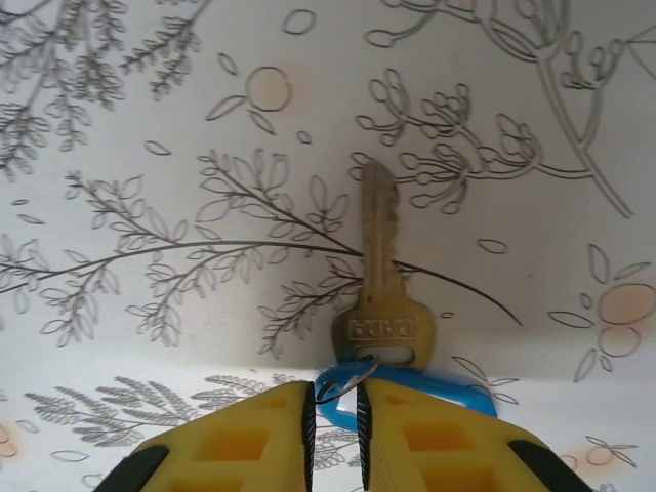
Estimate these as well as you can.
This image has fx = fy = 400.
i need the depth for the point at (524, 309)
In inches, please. 3.7
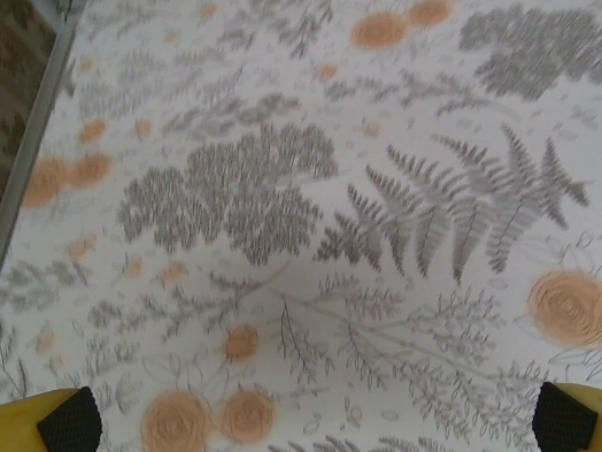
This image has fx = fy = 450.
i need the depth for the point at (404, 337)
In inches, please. 9.2
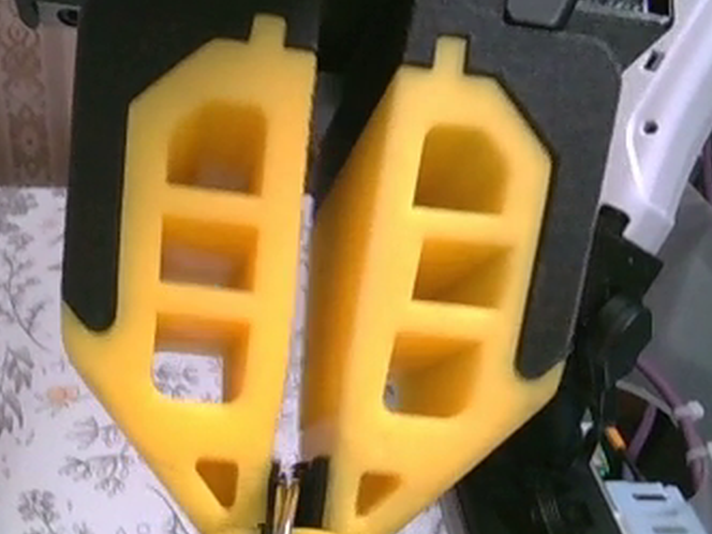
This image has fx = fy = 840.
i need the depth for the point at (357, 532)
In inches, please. 3.9
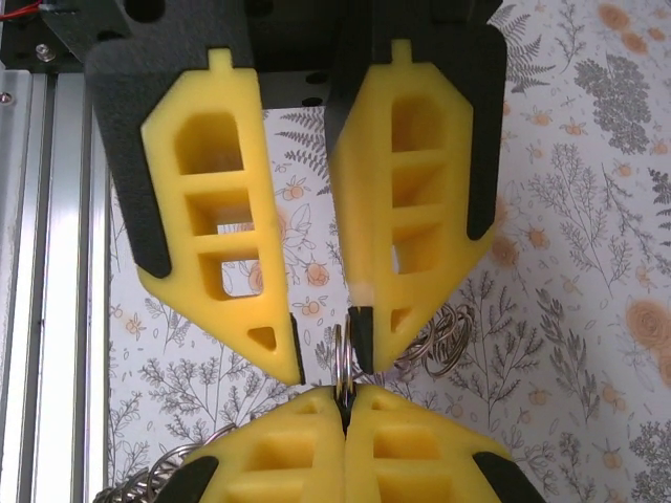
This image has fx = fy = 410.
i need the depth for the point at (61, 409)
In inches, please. 10.5
